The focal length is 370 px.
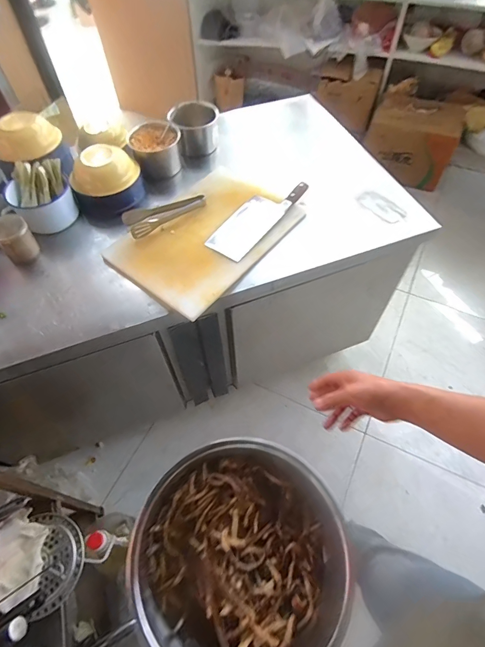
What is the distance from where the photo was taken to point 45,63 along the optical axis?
1.921 m

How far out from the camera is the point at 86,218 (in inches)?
40.66

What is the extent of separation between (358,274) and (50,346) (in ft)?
3.001

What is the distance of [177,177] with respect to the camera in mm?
1186

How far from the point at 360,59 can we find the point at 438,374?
73.51 inches

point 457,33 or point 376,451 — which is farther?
point 457,33

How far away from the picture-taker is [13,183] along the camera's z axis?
0.968 meters

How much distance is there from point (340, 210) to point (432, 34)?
1.829m

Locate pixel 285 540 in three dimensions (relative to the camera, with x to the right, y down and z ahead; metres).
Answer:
(0.056, 0.282, 0.476)

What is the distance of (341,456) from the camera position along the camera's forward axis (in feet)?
4.704

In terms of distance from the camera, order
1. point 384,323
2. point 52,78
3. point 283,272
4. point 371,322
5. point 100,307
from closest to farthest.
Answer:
point 100,307, point 283,272, point 371,322, point 384,323, point 52,78

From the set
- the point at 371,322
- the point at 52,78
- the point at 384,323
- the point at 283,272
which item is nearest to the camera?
the point at 283,272

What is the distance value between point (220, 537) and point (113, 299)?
0.597 metres

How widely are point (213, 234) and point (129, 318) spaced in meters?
0.309

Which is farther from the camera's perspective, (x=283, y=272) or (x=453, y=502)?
(x=453, y=502)

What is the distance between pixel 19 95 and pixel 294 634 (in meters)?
2.417

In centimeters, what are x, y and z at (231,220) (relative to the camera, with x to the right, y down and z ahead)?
(-2.8, -27.8, 98.3)

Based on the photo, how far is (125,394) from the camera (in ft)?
4.594

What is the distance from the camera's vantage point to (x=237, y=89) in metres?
2.434

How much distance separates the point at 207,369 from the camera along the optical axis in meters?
1.234

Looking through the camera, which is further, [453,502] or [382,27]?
[382,27]

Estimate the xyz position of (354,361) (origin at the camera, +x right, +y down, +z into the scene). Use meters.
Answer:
(0.531, 0.178, 1.734)

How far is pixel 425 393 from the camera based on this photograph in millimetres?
489
